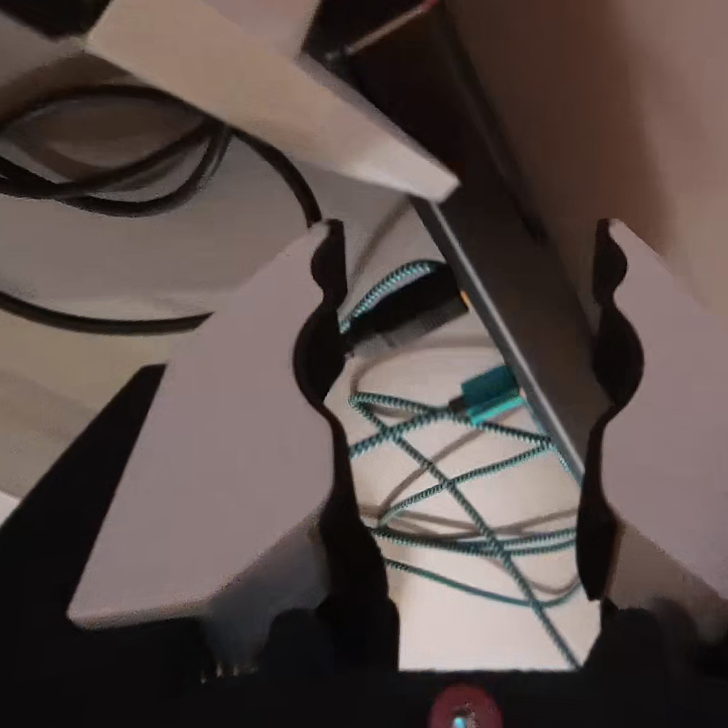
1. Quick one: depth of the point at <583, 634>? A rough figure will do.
about 14 in
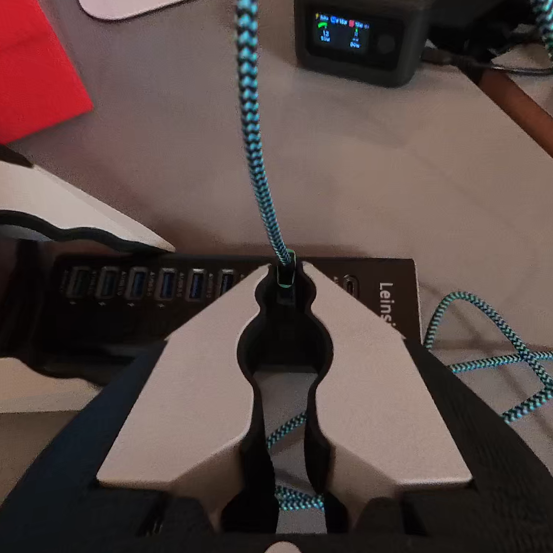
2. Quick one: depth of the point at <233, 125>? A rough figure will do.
about 10 in
